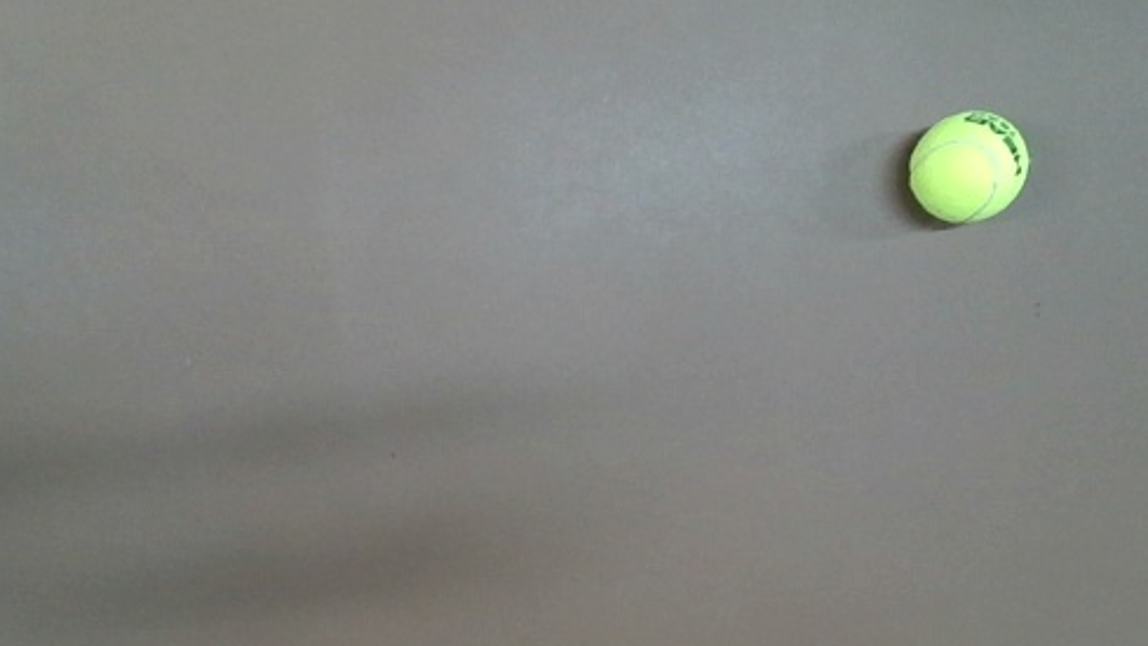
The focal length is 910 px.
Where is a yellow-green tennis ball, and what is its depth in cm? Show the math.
Pixel: (970, 160)
Endpoints: (932, 129), (1008, 206)
Size in pixels = sqrt((1008 - 932)**2 + (206 - 129)**2) = 108 px
Physical size ~ 6.6 cm
Distance from the camera = focal length * physical size / size in pixels = 910 * 6.6 / 108 = 55.6 cm
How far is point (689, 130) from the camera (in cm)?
59.6
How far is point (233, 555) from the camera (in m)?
0.650
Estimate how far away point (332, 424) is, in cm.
63.2
